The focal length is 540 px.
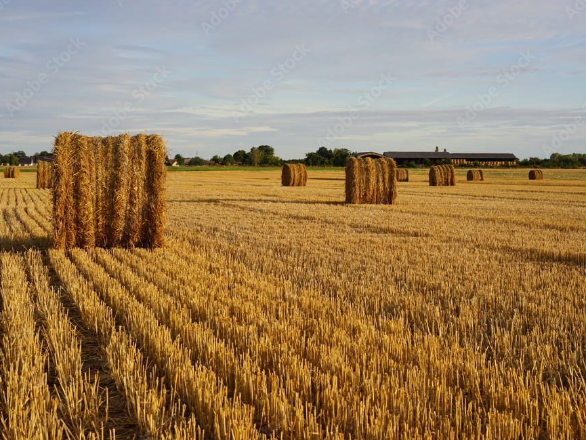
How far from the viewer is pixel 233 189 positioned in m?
31.2

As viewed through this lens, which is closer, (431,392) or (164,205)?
(431,392)

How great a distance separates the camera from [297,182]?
3588cm

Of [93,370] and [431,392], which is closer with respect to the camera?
[431,392]

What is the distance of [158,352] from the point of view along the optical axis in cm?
434

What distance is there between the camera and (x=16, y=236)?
11.1 metres

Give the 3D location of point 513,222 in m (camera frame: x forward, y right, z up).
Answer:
(13.68, 5.64, -0.07)

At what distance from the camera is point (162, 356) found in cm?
430

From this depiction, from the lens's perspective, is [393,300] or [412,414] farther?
[393,300]

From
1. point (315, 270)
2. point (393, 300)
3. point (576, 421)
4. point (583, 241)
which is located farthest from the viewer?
point (583, 241)

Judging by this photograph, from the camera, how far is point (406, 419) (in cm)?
327

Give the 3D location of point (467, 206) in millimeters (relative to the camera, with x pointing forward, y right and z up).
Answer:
(18867, 6117, 475)

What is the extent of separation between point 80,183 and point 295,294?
543 centimetres

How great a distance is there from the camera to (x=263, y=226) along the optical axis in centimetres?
1285

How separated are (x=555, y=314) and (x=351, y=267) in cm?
312

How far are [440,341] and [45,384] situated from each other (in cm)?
307

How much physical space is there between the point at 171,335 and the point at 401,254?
4920 millimetres

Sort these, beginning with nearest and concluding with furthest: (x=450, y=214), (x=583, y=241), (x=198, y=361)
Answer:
(x=198, y=361), (x=583, y=241), (x=450, y=214)

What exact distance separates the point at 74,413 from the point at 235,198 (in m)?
19.7

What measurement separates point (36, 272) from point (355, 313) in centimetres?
460

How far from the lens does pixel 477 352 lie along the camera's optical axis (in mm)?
4294

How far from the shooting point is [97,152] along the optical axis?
9.98 m

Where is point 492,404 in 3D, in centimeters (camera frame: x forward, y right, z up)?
(342, 127, -117)
